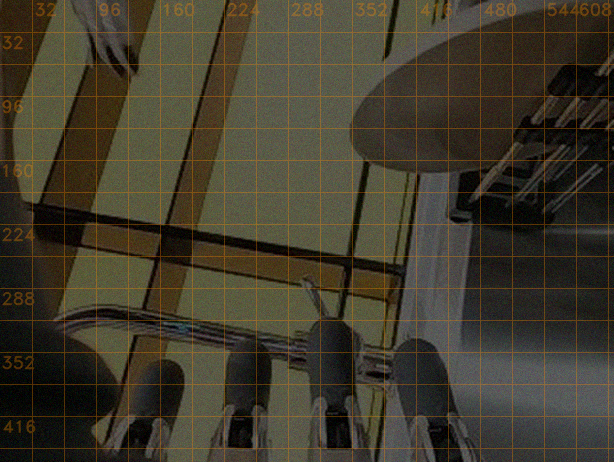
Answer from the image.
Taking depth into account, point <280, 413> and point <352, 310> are 0.135 metres apart.
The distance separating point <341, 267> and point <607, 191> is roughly 0.274 metres.
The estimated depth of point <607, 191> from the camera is 0.512 metres.
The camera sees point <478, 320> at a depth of 0.491 metres.
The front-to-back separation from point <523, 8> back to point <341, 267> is 0.375 metres.
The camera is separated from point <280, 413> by 0.607 metres.
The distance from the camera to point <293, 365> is 0.608 metres.
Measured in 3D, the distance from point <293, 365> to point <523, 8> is 0.409 metres.
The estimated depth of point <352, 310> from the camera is 0.653 metres.
